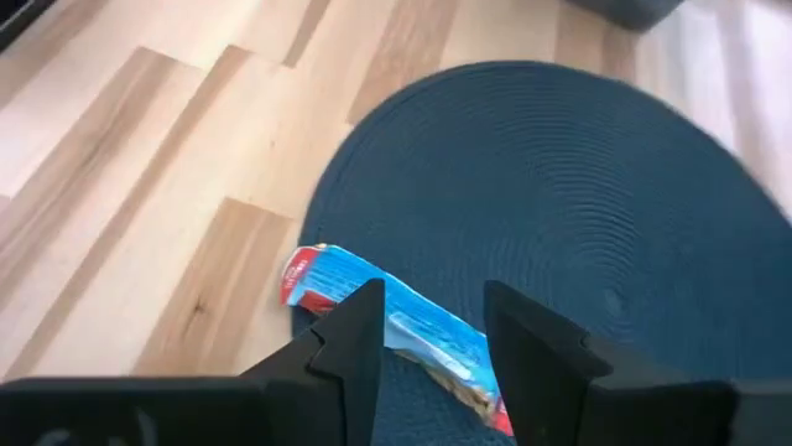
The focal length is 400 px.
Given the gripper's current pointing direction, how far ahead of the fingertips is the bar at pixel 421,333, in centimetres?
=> 6.4 centimetres
